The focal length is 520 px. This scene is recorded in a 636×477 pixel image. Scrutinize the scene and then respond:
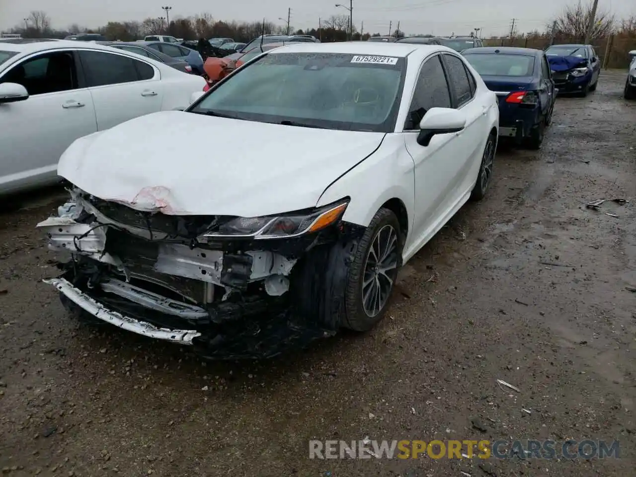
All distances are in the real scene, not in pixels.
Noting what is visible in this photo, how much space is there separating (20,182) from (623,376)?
5.07 meters

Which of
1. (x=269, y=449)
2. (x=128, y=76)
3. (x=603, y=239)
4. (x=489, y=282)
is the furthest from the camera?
(x=128, y=76)

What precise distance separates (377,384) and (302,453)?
631 mm

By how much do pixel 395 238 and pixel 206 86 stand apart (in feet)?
18.5

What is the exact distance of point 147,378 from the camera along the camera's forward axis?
2.80 meters

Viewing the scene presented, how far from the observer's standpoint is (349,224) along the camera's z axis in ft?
8.85

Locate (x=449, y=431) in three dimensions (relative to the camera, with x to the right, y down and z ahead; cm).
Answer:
(64, 94, 252)

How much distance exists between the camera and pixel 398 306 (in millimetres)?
3658

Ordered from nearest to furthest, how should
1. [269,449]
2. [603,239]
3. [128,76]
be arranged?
[269,449] → [603,239] → [128,76]

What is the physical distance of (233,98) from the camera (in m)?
3.86

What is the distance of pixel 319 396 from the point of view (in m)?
2.73

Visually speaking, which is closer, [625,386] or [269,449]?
[269,449]

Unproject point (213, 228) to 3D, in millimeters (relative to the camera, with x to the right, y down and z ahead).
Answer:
(-482, -45, 2402)

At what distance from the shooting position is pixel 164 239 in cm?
252

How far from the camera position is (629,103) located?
14.5 meters

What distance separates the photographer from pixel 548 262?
14.5 ft

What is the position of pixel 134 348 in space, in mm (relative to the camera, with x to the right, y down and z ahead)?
(-1070, 641, 3025)

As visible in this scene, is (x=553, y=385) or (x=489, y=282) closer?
(x=553, y=385)

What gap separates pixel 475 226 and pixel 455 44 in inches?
541

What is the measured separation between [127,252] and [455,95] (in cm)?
299

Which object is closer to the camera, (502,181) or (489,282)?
(489,282)

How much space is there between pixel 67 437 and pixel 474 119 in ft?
13.0

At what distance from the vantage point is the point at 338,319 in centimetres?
282
